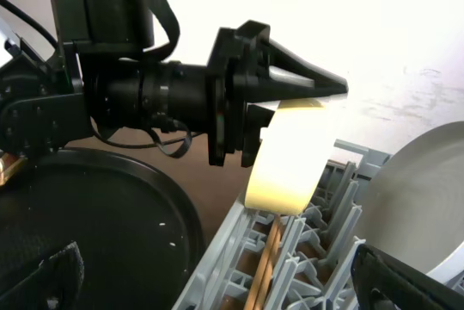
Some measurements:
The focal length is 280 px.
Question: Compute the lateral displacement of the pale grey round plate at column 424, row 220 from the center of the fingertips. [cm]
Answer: right by 19.6 centimeters

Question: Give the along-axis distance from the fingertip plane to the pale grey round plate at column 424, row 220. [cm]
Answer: 13.7 centimeters

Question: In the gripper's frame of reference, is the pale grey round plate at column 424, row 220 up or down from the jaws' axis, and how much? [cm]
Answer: down by 9.2 centimeters

